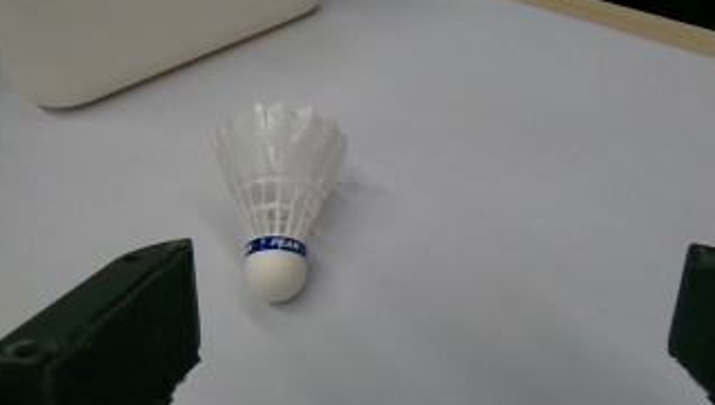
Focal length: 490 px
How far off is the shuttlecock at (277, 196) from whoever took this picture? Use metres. 0.204
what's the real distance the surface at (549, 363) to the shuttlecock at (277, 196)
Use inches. 4.9
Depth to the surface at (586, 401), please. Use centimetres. 16.0
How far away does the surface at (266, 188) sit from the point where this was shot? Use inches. 8.1
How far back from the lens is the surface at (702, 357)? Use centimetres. 7.3
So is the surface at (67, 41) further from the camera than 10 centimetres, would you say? yes
